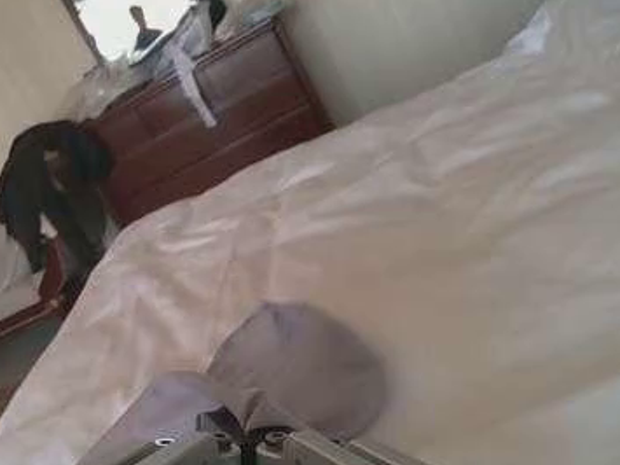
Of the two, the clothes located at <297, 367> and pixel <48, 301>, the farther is pixel <48, 301>.
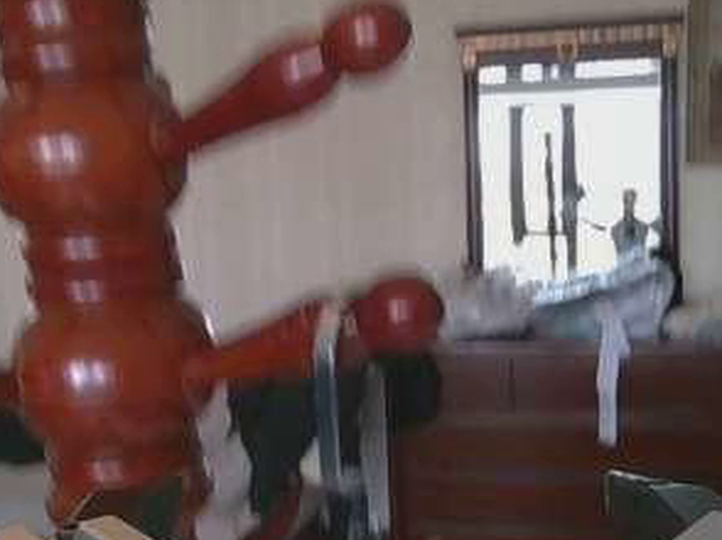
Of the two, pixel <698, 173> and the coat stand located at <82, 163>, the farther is pixel <698, 173>.
